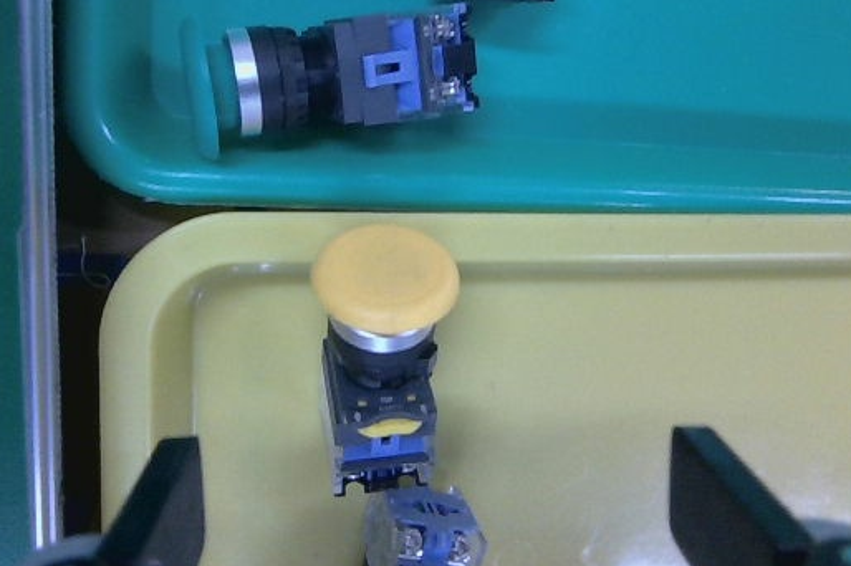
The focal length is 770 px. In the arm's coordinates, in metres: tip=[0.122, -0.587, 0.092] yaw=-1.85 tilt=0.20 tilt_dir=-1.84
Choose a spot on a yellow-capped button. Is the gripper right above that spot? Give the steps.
Yellow-capped button: at (379, 373)
Spot straight below the gripper: (387, 375)
Offset right in the image ~ -0.001 m
Offset up in the image ~ 0.000 m
Image right, in the arm's axes = (cos(yaw), sin(yaw)) = (cos(-1.85), sin(-1.85)) = (-0.276, -0.961)
Image up, in the arm's axes = (-sin(yaw), cos(yaw)) = (0.961, -0.276)
Move = offset right * image right + offset up * image up = -0.001 * (-0.276, -0.961) + 0.000 * (0.961, -0.276) = (0.000, 0.001) m
Target = tip + move = (0.122, -0.587) + (0.000, 0.001) = (0.122, -0.586) m
Distance to move = sqrt(0.000**2 + 0.001**2) = 0.001 m
Lined up (within 0.02 m)? 0.001 < 0.02, so yes
